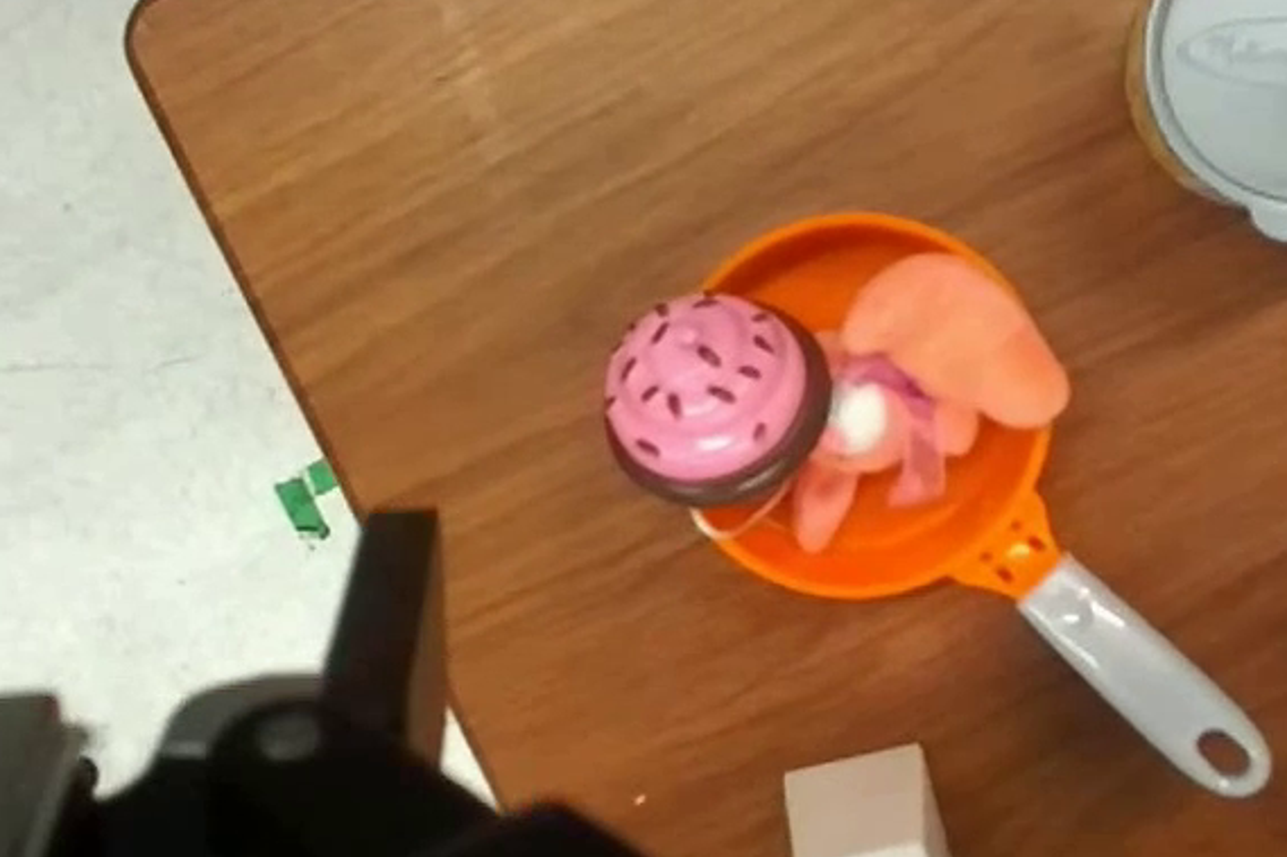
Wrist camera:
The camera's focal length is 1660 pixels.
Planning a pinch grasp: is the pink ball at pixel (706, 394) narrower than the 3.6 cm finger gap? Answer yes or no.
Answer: no
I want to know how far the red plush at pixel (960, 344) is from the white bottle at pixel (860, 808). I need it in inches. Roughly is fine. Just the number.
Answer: 4
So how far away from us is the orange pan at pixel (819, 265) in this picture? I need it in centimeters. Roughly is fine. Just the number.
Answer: 39
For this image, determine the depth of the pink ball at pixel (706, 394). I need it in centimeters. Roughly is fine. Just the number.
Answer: 34
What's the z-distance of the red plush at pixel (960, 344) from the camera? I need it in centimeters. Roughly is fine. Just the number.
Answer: 36
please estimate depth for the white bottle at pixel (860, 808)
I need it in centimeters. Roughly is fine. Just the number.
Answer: 38
